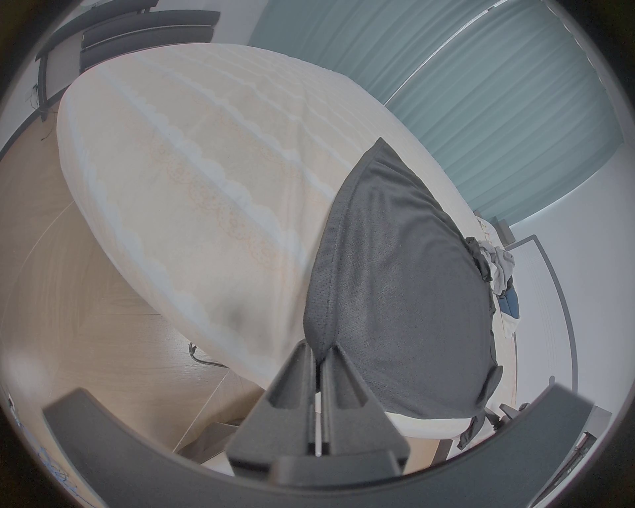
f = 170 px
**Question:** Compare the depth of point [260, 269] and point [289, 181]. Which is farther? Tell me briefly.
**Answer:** Depth comparison of point [260, 269] and point [289, 181]: the farther is point [289, 181].

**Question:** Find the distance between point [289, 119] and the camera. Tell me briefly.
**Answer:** Point [289, 119] is at a depth of 19.0 centimetres.

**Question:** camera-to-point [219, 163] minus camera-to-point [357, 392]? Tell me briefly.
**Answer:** Behind point [357, 392], at a greater camera distance, sits point [219, 163], by 6.3 centimetres.

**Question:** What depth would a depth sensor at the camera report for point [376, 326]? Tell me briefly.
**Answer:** Point [376, 326] is at a depth of 13.0 centimetres.

